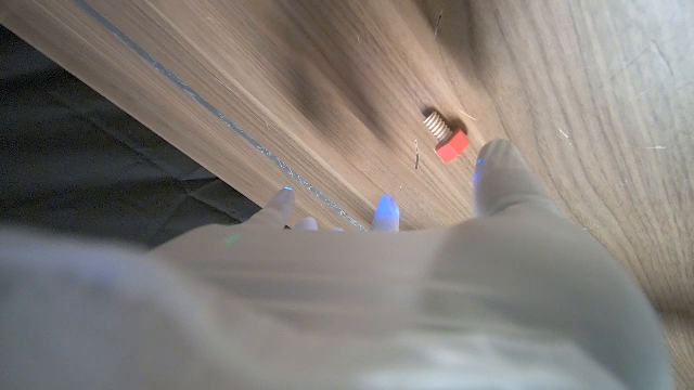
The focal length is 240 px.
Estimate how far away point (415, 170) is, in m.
0.247
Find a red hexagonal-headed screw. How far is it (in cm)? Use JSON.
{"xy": [453, 141], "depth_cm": 17.7}
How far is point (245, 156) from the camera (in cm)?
39.4
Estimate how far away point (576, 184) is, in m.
0.183
